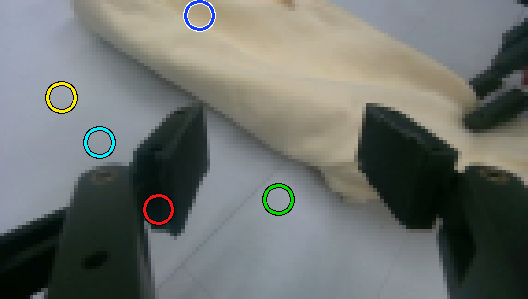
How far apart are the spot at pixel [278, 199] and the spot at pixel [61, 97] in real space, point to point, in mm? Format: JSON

{"estimate_mm": 154}

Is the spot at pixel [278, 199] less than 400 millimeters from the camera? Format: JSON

{"estimate": true}

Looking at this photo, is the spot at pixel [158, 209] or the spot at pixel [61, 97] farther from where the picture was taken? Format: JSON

{"estimate": "spot at pixel [61, 97]"}

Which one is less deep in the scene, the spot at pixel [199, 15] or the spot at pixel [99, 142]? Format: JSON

{"estimate": "spot at pixel [99, 142]"}

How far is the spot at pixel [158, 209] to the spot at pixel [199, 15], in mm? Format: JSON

{"estimate_mm": 186}

